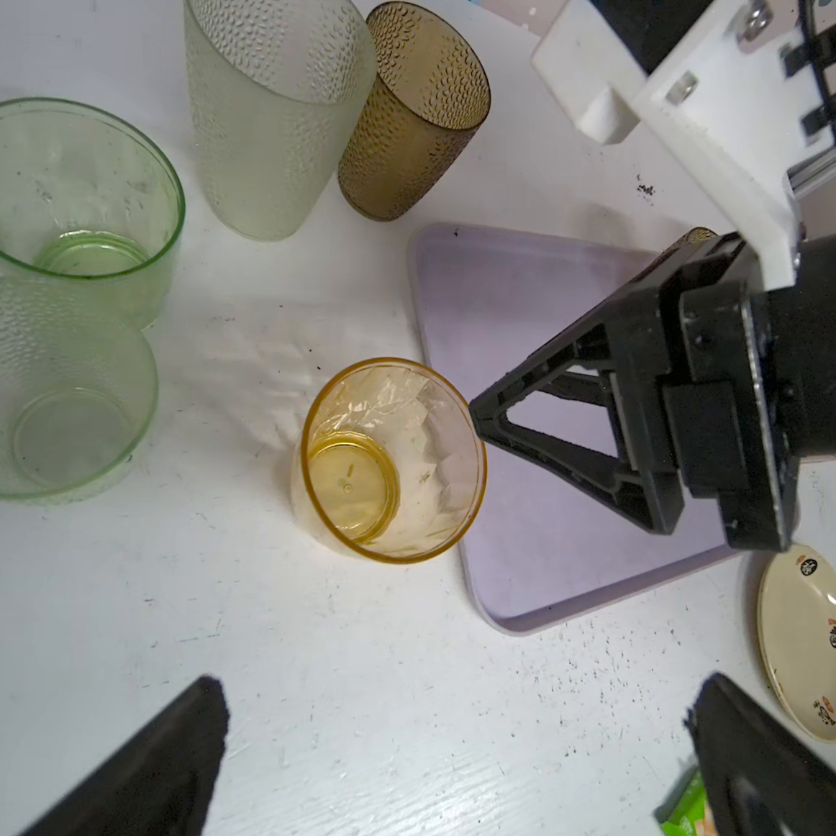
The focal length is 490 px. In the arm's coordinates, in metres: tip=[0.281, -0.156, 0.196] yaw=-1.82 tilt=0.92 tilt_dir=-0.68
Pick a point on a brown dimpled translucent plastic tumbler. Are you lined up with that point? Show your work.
Brown dimpled translucent plastic tumbler: pixel (406, 163)
Spot straight below the gripper: (278, 645)
Offset right in the picture ≈ 0.031 m
Offset up in the picture ≈ 0.242 m
Picture right, in the arm's axes = (cos(yaw), sin(yaw)) = (cos(-1.82), sin(-1.82)) = (-0.247, -0.969)
Picture up, in the arm's axes = (-sin(yaw), cos(yaw)) = (0.969, -0.247)
Move = offset right × picture right + offset up × picture up = 0.031 × (-0.247, -0.969) + 0.242 × (0.969, -0.247) = (0.227, -0.090) m
Goal = tip + move = (0.281, -0.156) + (0.227, -0.090) = (0.508, -0.246) m
Distance to move = √(0.227² + (-0.090)²) = 0.244 m
Lined up (within 0.02 m)? 0.244 ≥ 0.02, so no
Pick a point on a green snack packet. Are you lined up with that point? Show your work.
Green snack packet: pixel (688, 829)
Spot straight below the gripper: (278, 645)
Offset right in the picture ≈ 0.267 m
Offset up in the picture ≈ -0.114 m
Picture right, in the arm's axes = (cos(yaw), sin(yaw)) = (cos(-1.82), sin(-1.82)) = (-0.247, -0.969)
Picture up, in the arm's axes = (-sin(yaw), cos(yaw)) = (0.969, -0.247)
Move = offset right × picture right + offset up × picture up = 0.267 × (-0.247, -0.969) + (-0.114) × (0.969, -0.247) = (-0.176, -0.231) m
Goal = tip + move = (0.281, -0.156) + (-0.176, -0.231) = (0.105, -0.387) m
Distance to move = √((-0.176)² + (-0.231)²) = 0.290 m
Lined up (within 0.02 m)? 0.290 ≥ 0.02, so no
